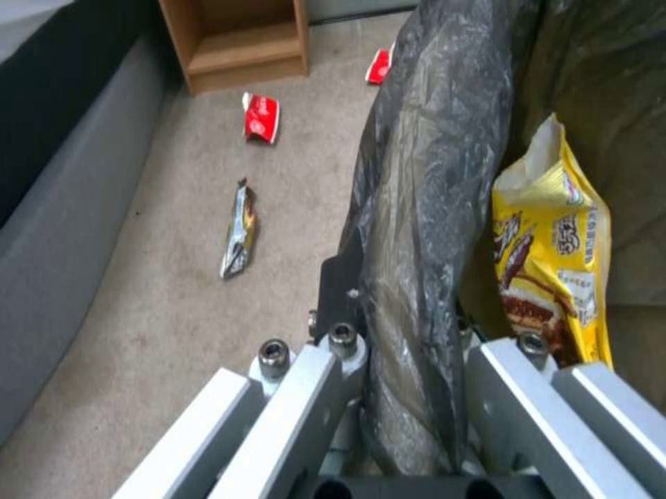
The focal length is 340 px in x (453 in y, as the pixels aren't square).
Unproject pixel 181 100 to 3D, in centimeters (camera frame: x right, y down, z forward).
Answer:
(-51.0, -39.7, 115.1)

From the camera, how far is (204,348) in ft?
2.090

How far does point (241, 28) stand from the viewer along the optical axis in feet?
4.101

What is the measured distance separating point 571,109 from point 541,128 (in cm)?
2.0

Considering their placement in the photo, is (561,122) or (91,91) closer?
(561,122)

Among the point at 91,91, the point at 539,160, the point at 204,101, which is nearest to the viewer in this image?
the point at 539,160

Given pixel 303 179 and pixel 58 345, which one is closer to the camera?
pixel 58 345

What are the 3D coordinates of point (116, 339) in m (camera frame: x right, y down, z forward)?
(-0.420, 0.119, 0.667)

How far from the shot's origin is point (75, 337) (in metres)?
0.682

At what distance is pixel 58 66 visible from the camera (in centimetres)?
67.3

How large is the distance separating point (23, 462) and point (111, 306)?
23.6cm

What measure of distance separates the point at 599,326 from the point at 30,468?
2.495 feet

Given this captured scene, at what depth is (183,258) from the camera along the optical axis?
0.769 meters

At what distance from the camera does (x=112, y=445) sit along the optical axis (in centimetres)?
55.9

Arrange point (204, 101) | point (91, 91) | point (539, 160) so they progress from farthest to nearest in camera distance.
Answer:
point (204, 101), point (91, 91), point (539, 160)

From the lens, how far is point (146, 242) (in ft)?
2.661

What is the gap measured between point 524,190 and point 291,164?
748mm

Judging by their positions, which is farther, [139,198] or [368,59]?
[368,59]

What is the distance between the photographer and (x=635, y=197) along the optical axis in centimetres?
21.9

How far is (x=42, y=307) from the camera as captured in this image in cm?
60.9

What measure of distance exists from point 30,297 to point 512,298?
0.731m

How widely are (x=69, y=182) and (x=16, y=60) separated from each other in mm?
169

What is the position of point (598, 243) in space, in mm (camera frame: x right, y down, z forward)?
(168, -7, 217)
